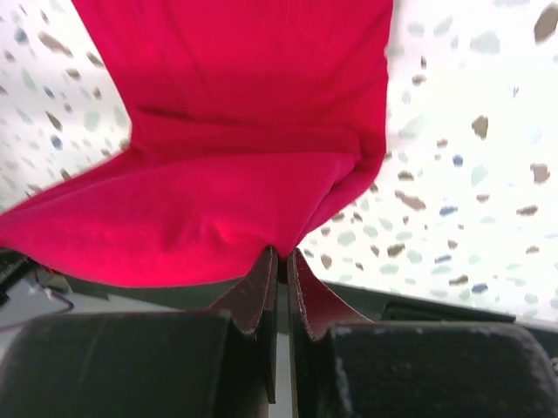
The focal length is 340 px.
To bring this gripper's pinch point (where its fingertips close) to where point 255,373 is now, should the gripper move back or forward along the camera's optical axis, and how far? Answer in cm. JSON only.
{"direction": "back", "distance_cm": 9.5}

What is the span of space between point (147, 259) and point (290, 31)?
0.183 meters

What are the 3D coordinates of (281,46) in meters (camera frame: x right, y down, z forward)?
(-0.004, -0.124, 0.251)

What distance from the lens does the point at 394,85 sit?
0.254 meters

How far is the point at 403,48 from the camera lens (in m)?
0.238

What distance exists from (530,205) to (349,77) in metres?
0.186

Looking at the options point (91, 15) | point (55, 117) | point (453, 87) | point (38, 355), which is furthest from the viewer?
point (55, 117)

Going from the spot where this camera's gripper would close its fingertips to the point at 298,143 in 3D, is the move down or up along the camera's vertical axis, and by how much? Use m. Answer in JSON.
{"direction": "up", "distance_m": 0.076}

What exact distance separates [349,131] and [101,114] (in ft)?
0.788

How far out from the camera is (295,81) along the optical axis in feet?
0.865

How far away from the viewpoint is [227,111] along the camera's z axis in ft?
0.949

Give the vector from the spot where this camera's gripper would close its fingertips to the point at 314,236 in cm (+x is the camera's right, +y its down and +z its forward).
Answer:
(3.1, 0.5, 21.0)

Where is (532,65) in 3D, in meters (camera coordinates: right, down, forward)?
(0.165, -0.099, 0.226)

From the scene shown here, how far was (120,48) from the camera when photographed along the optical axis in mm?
283

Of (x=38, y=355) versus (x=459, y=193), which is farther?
(x=459, y=193)

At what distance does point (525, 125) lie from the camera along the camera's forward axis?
0.816ft

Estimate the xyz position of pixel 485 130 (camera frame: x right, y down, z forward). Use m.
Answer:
(0.151, -0.064, 0.257)

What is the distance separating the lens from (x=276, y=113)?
281mm

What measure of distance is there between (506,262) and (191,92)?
32.6cm

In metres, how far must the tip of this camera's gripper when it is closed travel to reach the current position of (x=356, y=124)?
0.162

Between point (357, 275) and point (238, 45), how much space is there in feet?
0.840

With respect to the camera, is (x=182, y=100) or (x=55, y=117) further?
(x=55, y=117)

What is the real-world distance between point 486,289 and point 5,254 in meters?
0.408

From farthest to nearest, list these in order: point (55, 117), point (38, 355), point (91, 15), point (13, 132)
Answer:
point (13, 132), point (55, 117), point (91, 15), point (38, 355)

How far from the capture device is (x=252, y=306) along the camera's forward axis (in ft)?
0.275

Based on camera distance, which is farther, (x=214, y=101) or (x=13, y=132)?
(x=13, y=132)

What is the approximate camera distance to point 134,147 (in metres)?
0.314
